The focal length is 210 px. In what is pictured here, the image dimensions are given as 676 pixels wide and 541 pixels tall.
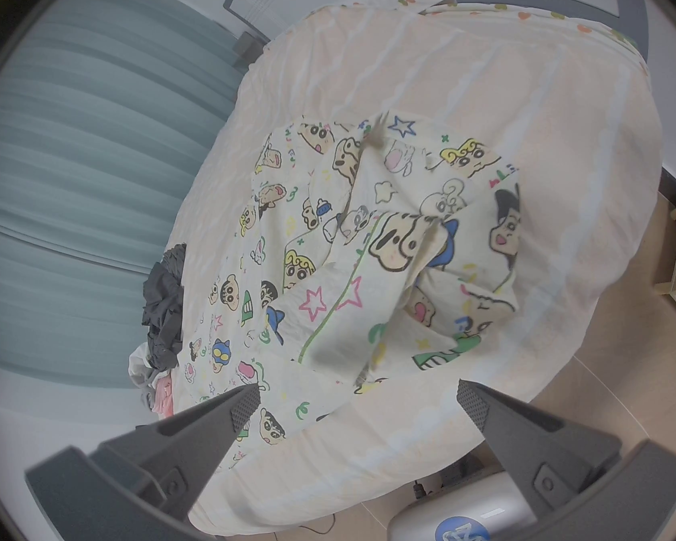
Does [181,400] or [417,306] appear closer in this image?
[417,306]

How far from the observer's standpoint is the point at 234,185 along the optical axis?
0.439m

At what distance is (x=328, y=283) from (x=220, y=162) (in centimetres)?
77.6

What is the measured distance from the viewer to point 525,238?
0.103 metres

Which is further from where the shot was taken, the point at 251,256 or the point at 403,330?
the point at 251,256

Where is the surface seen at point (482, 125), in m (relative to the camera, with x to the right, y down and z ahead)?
(0.121, -0.128, 0.134)

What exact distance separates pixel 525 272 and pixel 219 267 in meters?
0.444

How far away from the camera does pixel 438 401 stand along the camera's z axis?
116mm

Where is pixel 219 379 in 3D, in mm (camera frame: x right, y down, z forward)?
(-201, 179, 295)

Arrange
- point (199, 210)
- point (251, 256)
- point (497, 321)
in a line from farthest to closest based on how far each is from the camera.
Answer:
point (199, 210)
point (251, 256)
point (497, 321)

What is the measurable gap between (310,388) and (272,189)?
24.6 cm

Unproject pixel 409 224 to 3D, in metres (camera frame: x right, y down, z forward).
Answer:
(0.042, -0.028, 0.117)

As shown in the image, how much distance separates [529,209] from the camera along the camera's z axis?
0.104m

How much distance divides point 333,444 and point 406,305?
0.148m

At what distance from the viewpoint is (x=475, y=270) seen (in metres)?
0.106

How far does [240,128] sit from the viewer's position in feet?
1.680

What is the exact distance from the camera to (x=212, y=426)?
0.053 meters

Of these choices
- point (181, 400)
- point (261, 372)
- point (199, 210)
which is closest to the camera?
point (261, 372)

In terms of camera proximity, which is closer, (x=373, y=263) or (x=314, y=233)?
(x=373, y=263)

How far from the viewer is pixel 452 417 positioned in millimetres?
111

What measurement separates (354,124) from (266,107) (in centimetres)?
36.1

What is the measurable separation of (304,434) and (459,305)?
0.616 feet

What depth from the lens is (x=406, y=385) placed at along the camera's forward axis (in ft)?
0.420
